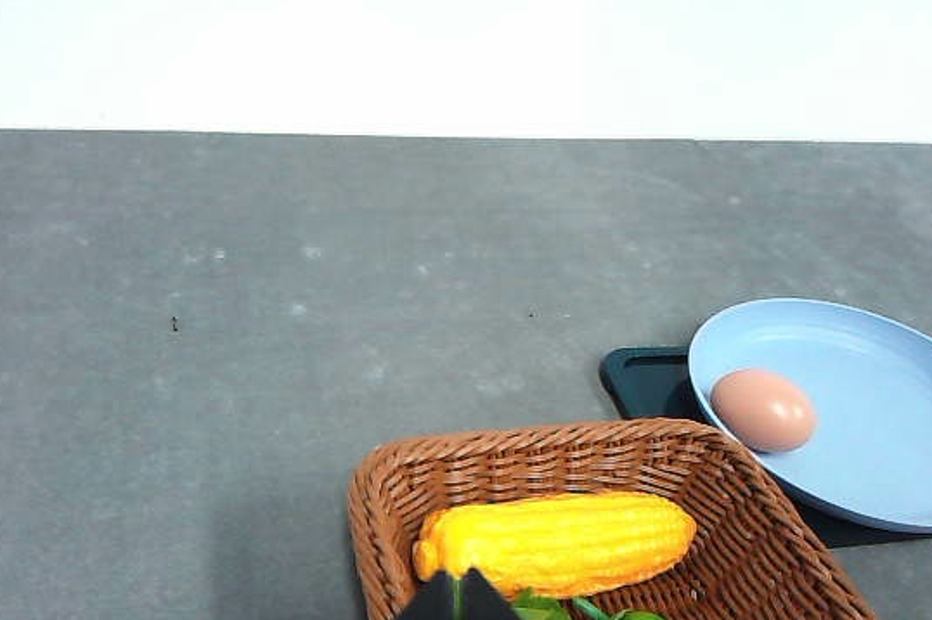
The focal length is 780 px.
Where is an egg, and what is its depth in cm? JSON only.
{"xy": [763, 407], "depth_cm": 45.3}
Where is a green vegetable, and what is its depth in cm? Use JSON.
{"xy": [543, 615], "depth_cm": 27.7}
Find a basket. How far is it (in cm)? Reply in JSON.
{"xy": [759, 591], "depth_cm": 35.5}
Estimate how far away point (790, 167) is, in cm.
82.8
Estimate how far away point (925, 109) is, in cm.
90.5
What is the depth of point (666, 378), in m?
0.52
